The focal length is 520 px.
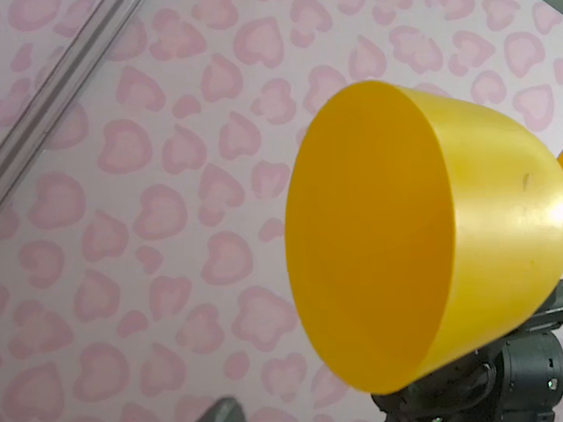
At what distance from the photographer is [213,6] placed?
79.1 centimetres

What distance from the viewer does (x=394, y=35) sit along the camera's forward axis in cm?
77.3

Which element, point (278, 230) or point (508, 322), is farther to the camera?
point (278, 230)

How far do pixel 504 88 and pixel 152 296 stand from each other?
0.59m

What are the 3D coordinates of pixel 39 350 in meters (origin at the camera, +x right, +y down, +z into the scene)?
(-0.294, 0.161, 0.842)

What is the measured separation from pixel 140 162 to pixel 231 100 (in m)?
0.14

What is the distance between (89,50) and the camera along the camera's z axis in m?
0.78

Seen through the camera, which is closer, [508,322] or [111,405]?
[508,322]

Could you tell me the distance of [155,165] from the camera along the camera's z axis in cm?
81.4

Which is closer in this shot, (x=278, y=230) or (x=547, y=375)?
(x=547, y=375)

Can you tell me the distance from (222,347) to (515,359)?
521 millimetres

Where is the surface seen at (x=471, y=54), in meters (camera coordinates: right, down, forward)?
(0.294, -0.230, 0.764)

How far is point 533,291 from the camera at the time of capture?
6.75 inches

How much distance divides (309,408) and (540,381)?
1.605 feet

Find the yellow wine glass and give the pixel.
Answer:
[423,228]

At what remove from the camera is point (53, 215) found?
0.83 m

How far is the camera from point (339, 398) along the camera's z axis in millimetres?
810

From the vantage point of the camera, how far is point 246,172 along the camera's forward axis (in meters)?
0.81
